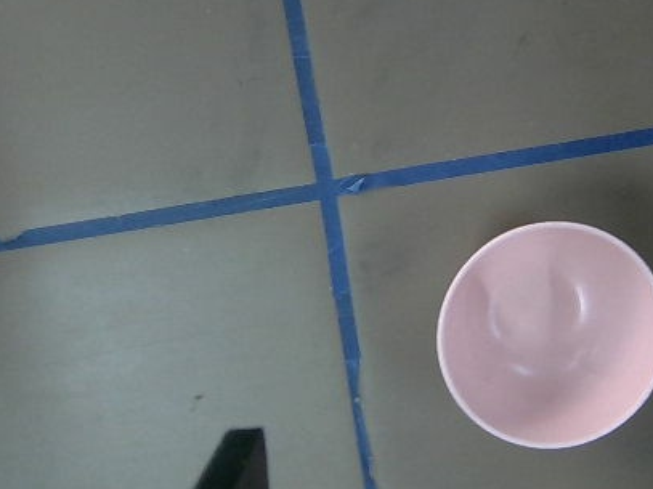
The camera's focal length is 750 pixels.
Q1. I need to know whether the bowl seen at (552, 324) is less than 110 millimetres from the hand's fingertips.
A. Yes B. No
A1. B

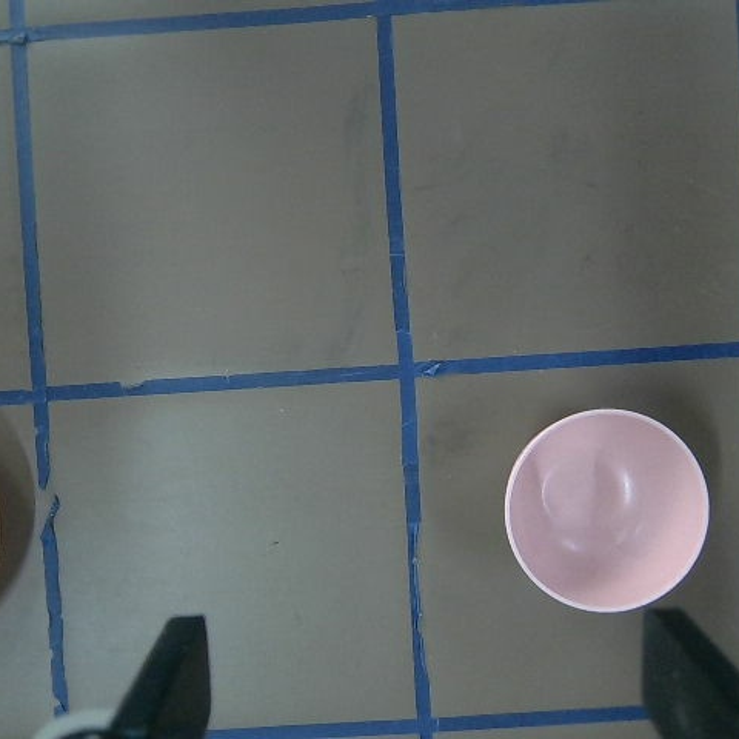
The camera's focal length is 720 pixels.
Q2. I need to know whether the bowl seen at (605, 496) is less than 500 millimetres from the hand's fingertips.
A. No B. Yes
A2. B

